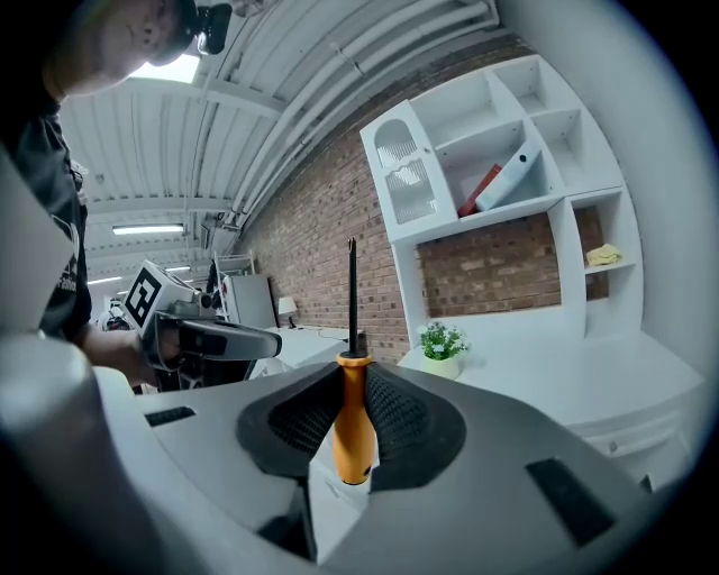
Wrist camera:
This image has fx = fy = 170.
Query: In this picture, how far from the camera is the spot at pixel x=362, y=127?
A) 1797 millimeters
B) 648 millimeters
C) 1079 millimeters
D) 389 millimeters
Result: C
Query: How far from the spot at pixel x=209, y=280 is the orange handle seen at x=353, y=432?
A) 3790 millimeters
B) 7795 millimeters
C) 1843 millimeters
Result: A
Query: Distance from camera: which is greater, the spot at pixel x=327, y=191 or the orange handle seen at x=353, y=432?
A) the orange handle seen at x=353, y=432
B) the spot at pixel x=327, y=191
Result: B
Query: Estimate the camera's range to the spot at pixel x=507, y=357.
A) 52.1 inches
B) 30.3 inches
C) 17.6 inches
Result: C
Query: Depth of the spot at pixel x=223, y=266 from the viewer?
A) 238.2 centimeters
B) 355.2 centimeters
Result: A
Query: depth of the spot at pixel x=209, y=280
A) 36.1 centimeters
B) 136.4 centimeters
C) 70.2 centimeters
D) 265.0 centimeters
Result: D
